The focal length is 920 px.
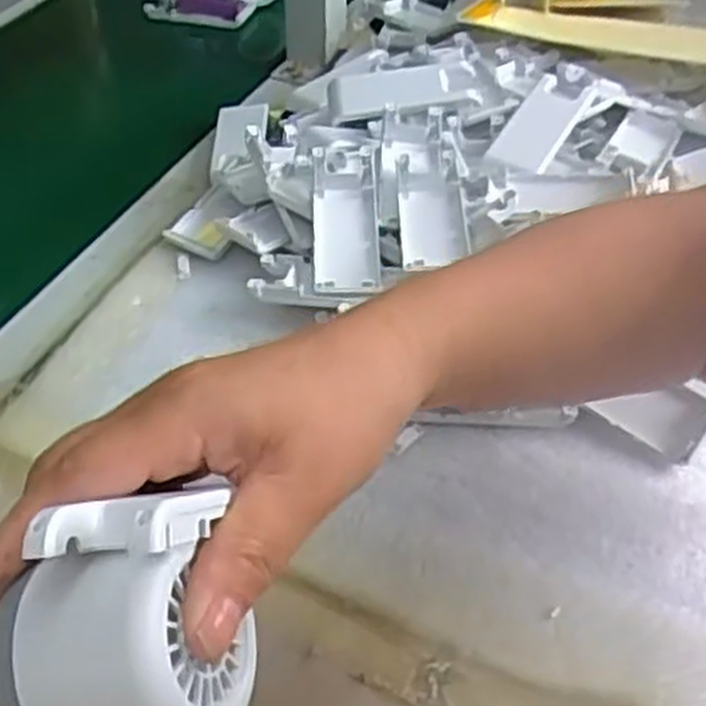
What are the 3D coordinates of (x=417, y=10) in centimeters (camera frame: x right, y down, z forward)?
(5.7, -30.5, 80.8)

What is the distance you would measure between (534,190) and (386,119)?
0.11m

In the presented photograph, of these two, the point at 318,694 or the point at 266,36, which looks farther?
the point at 266,36

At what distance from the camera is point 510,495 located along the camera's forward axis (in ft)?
1.53

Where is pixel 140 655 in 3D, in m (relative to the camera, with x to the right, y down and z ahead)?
(-0.054, 0.077, 0.236)

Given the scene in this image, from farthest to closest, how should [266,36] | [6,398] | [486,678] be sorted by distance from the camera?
[266,36]
[6,398]
[486,678]

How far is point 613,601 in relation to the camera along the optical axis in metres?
0.43

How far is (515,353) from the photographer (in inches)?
13.20

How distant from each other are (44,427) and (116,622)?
0.871 feet

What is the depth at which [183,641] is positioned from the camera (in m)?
0.24

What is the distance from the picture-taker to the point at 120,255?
1.926ft

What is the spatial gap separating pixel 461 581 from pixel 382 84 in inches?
14.01

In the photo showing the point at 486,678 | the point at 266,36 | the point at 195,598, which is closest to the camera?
the point at 195,598

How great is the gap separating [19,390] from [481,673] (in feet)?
0.91

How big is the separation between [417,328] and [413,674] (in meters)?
0.17

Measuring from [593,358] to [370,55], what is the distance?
443mm

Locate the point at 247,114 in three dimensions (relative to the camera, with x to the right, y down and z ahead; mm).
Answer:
(-82, -187, 703)

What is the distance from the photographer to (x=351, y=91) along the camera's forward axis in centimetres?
63.4

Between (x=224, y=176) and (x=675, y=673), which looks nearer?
(x=675, y=673)

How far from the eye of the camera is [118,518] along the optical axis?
246 millimetres

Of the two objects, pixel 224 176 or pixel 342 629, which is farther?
pixel 224 176

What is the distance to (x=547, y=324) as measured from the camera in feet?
1.12

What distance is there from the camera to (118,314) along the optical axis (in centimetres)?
53.5
